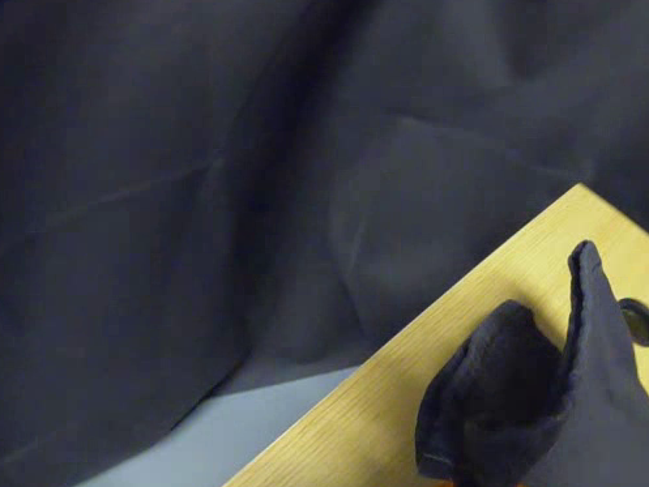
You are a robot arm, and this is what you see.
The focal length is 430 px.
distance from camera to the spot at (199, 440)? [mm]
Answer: 848 millimetres
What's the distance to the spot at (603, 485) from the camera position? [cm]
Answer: 17.9 centimetres
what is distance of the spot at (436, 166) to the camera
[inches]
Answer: 24.9 inches
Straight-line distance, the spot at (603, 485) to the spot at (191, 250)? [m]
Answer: 0.582 metres
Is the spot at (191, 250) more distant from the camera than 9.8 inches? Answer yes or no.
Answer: yes
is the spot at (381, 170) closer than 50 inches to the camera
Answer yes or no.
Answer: yes
